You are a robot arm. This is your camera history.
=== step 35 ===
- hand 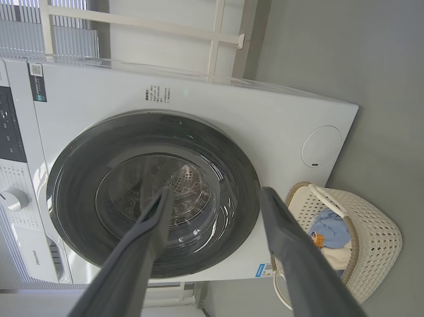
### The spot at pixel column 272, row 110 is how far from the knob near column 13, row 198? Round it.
58 cm

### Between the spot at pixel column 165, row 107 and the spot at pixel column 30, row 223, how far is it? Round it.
42 cm

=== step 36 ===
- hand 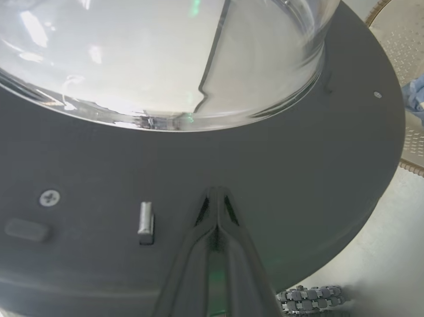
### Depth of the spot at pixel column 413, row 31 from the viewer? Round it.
33 cm

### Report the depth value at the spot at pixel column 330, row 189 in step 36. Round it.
13 cm

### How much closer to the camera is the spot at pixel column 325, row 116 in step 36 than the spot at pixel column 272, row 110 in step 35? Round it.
30 cm

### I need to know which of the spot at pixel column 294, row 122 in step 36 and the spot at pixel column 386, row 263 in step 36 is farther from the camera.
the spot at pixel column 386, row 263 in step 36

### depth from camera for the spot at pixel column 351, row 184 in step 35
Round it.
52 cm

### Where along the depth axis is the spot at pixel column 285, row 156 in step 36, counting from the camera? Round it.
13 cm

